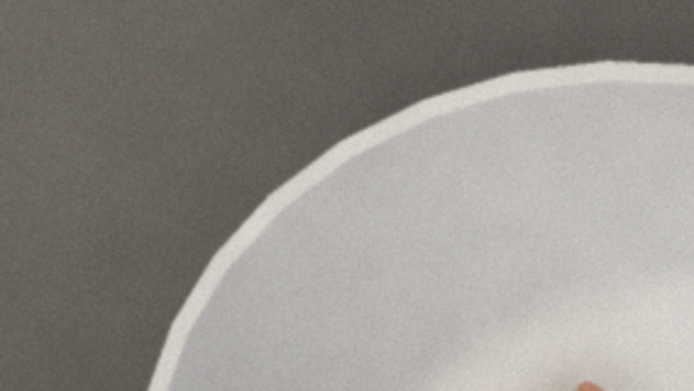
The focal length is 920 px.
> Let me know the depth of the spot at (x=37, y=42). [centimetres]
19.2
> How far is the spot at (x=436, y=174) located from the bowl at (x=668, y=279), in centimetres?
5.7
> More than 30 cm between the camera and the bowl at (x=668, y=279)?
nope
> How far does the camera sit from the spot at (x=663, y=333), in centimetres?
19.1
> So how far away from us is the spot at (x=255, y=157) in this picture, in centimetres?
19.4
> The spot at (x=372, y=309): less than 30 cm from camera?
yep
